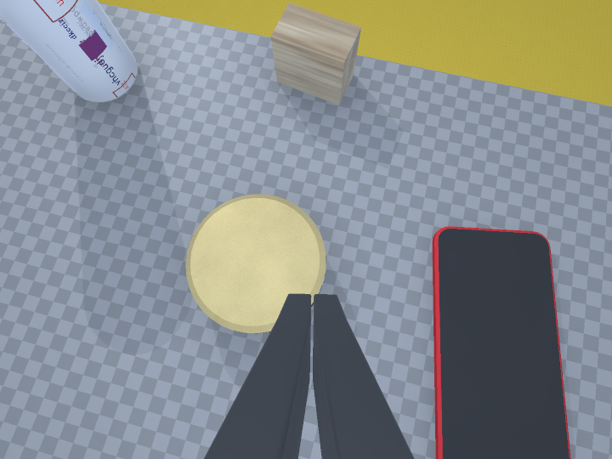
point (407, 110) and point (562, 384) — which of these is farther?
point (407, 110)

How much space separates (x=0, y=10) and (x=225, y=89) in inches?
5.37

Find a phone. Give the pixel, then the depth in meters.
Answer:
[496, 347], 0.231 meters

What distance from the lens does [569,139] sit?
0.901ft

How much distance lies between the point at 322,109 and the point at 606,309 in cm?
23.7

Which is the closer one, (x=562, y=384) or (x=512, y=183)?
(x=562, y=384)

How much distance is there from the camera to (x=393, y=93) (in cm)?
28.7

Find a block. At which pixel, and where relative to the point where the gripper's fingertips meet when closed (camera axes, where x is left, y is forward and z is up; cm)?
[314, 53], offset (-0.4, 10.5, 15.0)

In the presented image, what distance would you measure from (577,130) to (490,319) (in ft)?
0.526

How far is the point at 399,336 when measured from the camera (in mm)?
242

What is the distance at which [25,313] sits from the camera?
0.250 meters

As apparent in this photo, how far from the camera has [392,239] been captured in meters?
0.258

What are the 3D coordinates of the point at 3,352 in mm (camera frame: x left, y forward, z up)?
(198, 244, -80)

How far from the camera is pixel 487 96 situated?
0.935 feet

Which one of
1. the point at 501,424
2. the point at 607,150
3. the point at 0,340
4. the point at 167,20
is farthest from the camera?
the point at 167,20

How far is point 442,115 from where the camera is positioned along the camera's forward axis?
28.2cm

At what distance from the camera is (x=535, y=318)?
235 millimetres

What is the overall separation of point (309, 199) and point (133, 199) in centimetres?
12.7

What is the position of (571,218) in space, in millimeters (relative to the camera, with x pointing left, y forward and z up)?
(-185, 260, 7)

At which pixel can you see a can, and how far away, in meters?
(254,261), 0.221 meters
